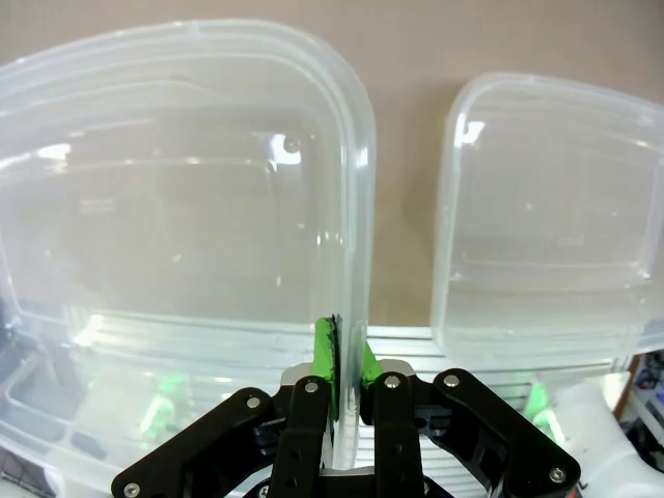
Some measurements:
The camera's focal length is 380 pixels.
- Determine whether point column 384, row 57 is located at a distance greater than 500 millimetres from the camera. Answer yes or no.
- No.
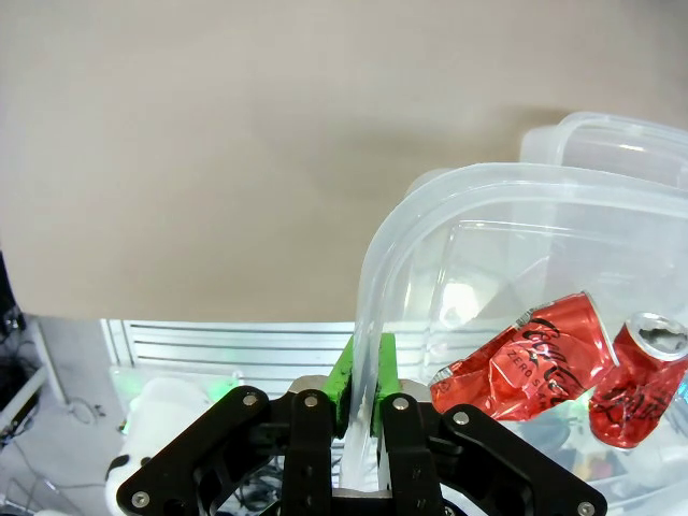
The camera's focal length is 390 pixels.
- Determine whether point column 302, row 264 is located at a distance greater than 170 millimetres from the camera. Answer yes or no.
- Yes.
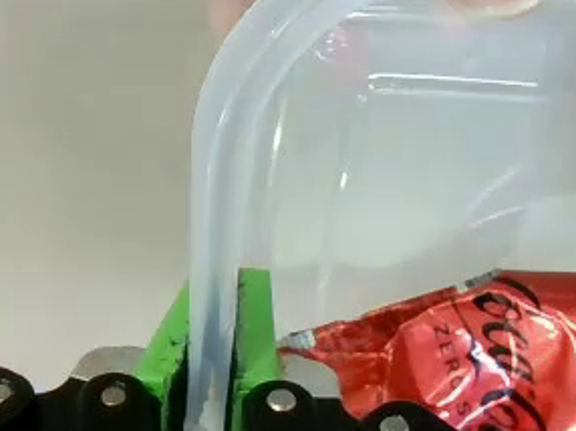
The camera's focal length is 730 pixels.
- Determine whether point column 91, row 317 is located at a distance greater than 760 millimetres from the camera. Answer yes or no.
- No.
